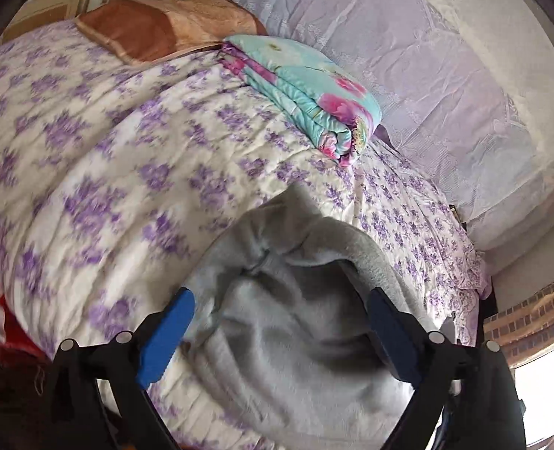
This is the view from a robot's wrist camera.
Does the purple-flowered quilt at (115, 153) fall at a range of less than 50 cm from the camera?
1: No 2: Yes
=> 2
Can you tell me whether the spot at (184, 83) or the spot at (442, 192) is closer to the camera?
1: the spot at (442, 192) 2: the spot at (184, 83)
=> 2
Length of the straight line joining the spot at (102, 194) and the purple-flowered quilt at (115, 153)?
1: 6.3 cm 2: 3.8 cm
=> 1
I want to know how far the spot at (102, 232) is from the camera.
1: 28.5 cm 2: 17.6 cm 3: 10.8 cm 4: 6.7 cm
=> 2
